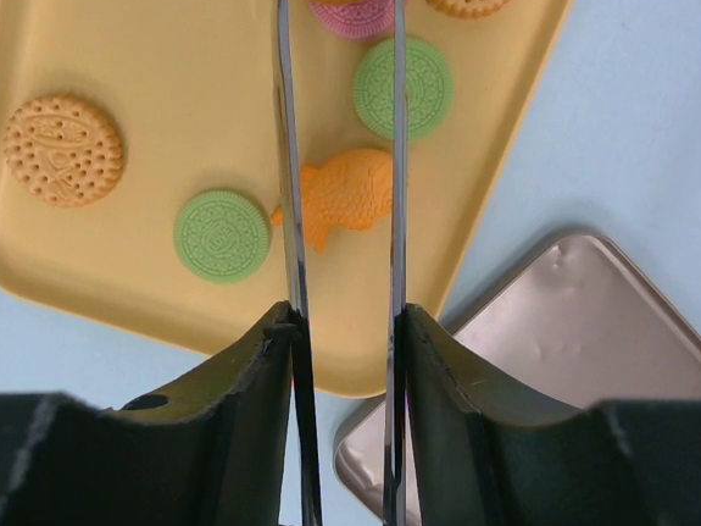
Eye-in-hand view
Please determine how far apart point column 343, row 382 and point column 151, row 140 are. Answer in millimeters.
147 millimeters or so.
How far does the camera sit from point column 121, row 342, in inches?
It's about 9.6 inches away.
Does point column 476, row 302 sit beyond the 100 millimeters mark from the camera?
yes
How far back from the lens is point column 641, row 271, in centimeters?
Somewhere near 23.2 centimeters.
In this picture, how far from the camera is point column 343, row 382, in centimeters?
The depth is 24.3 centimeters.
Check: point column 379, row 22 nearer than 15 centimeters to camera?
no
